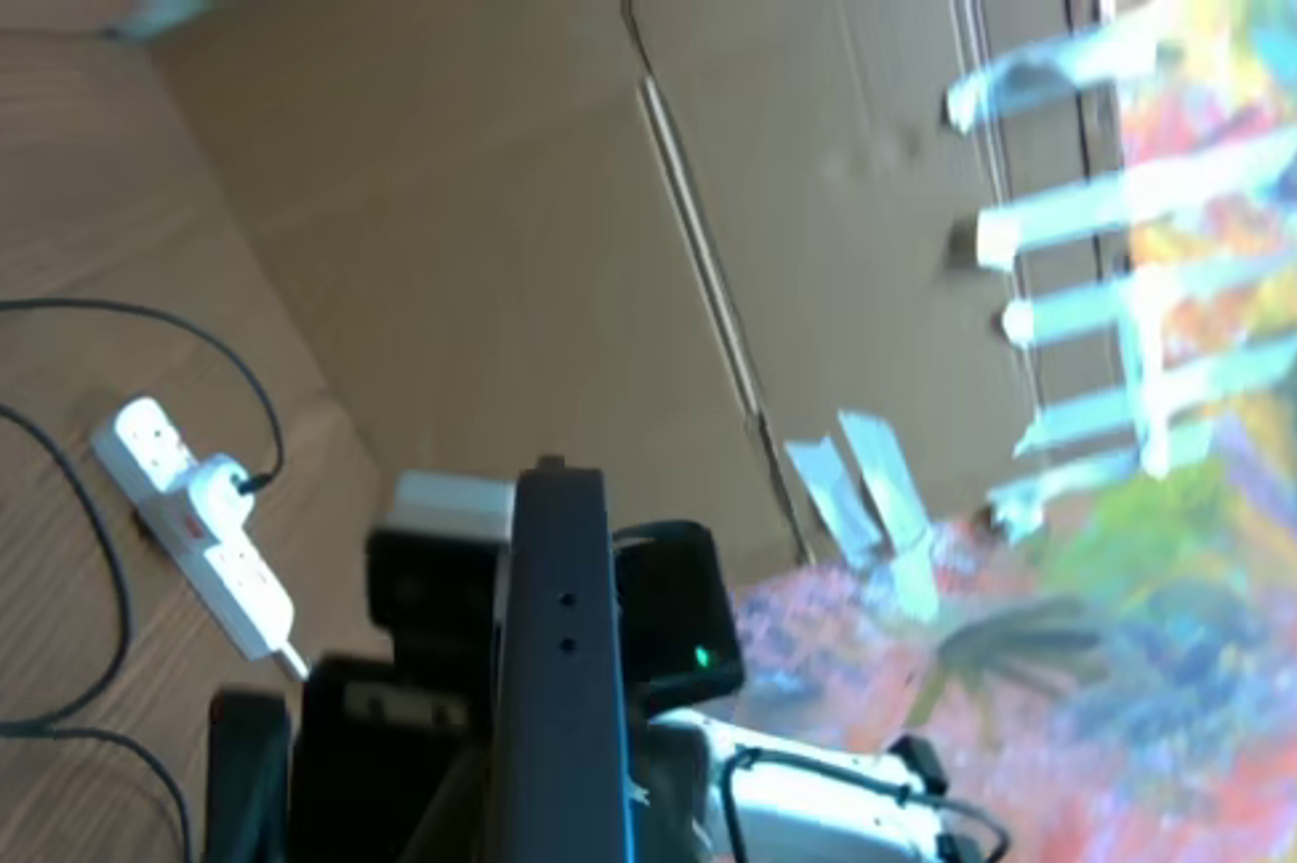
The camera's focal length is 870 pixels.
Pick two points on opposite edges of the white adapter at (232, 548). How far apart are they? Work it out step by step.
Actual size ≈ 20.5 cm
Edges: (126, 405), (291, 627)
Size in the image = √((291 − 126)² + (627 − 405)²) = 277 px
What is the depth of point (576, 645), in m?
0.08
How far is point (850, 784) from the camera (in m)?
0.44
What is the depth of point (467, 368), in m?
0.97
